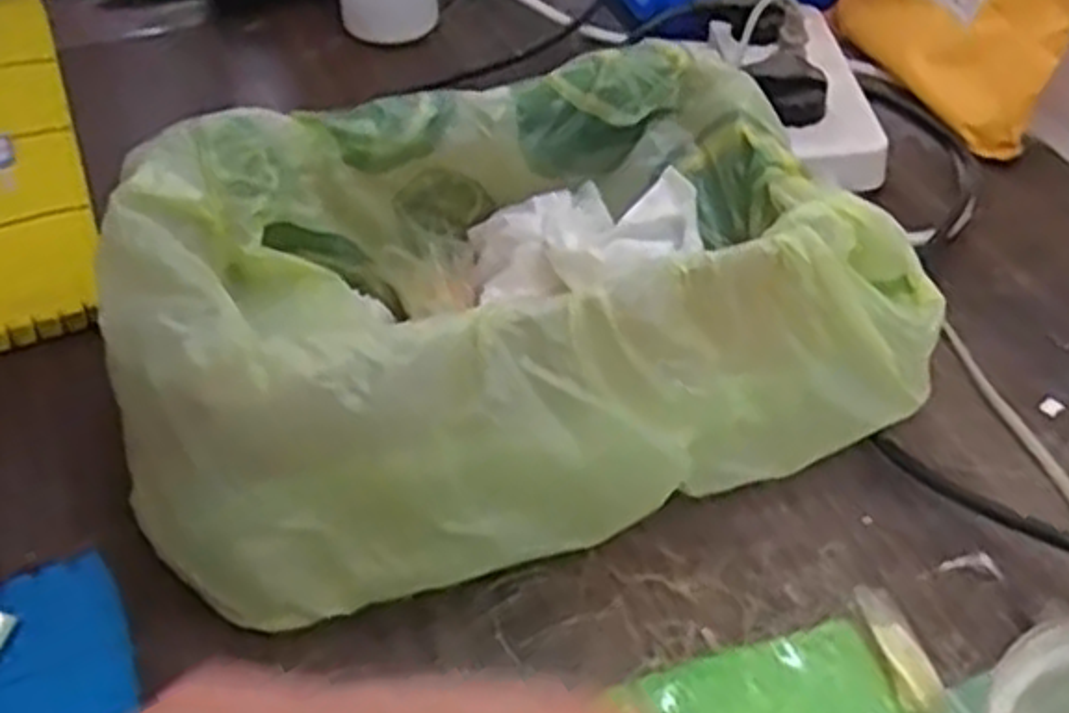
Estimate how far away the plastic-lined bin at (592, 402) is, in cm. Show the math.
Endpoints: (123, 455), (908, 239)
Physical size ≈ 32.8 cm
Apparent size = √((908 - 123)² + (455 - 239)²) = 814 px
Focal length ≈ 1180 px
Depth = focal length · physical size / apparent size = 1180 · 32.8 / 814 = 47.5 cm
